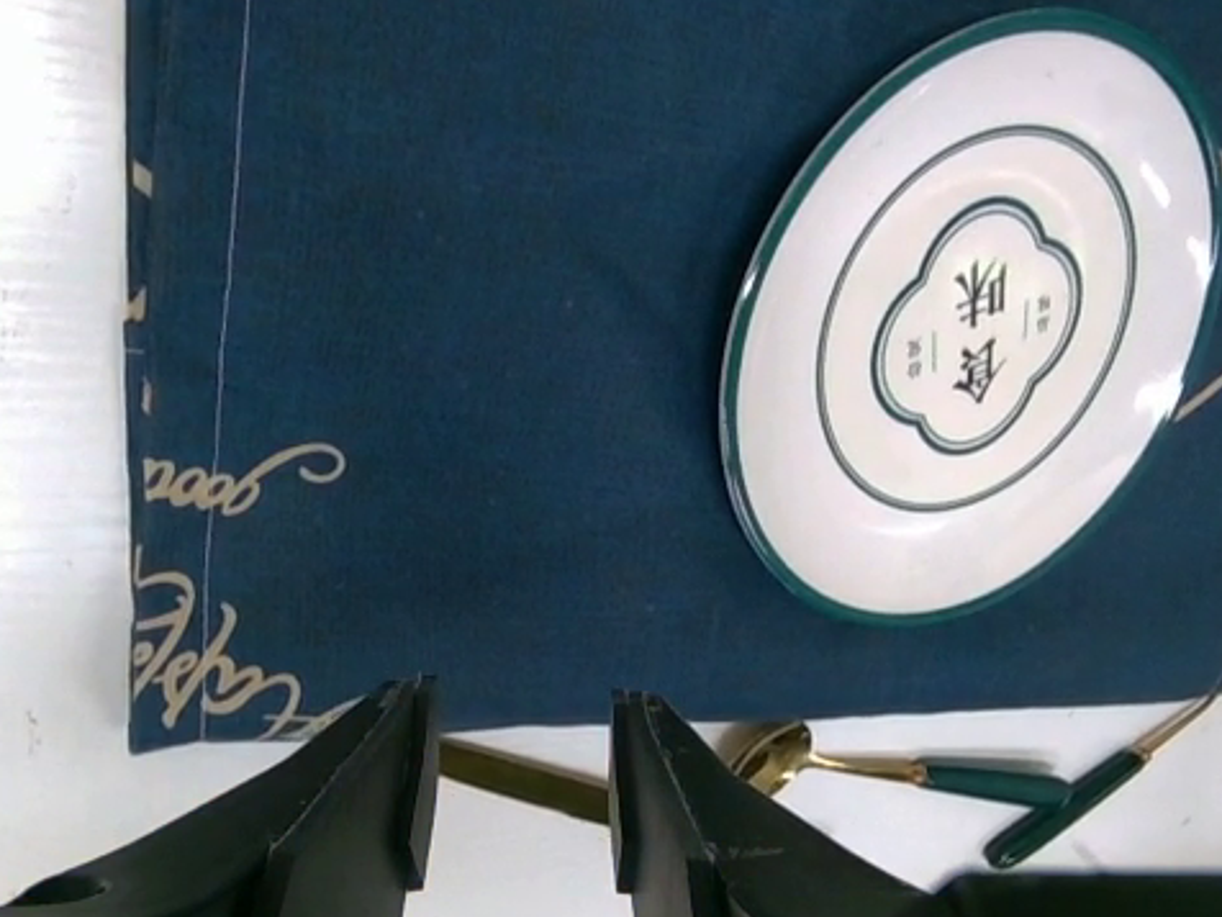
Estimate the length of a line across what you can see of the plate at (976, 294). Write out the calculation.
Physical span: about 17.9 cm
Opposite edges: (791, 586), (1152, 45)
Span in the image = sqrt((1152 - 791)^2 + (586 - 45)^2) = 650 px
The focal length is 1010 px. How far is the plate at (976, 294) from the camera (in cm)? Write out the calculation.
Distance from the camera = focal length * physical span / span in the image = 1010 * 17.9 / 650 = 27.8 cm
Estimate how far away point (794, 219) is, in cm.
26.2
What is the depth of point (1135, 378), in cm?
33.8
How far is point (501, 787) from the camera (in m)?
0.330
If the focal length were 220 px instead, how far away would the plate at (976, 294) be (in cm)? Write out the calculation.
Distance from the camera = focal length * physical span / span in the image = 220 * 17.9 / 650 = 6.1 cm
